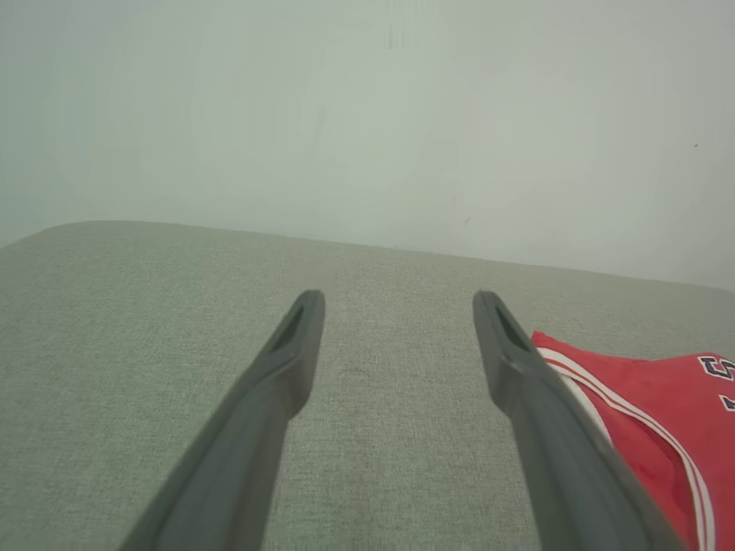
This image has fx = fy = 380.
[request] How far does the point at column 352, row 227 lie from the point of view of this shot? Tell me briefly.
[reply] In this image, the depth of the point at column 352, row 227 is roughly 66.5 cm.
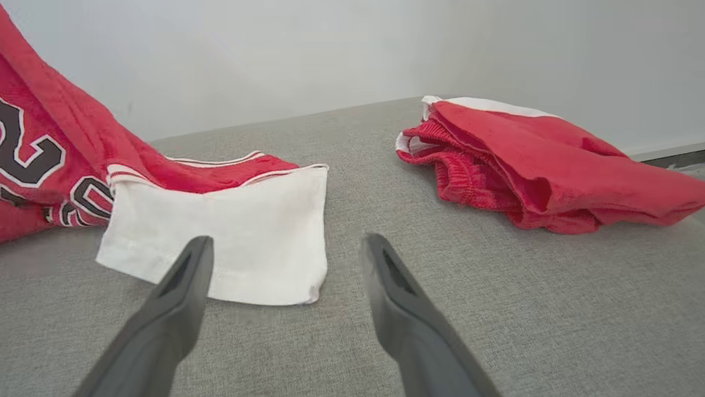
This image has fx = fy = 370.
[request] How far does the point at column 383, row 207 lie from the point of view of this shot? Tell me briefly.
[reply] In this image, the depth of the point at column 383, row 207 is roughly 28.1 cm.
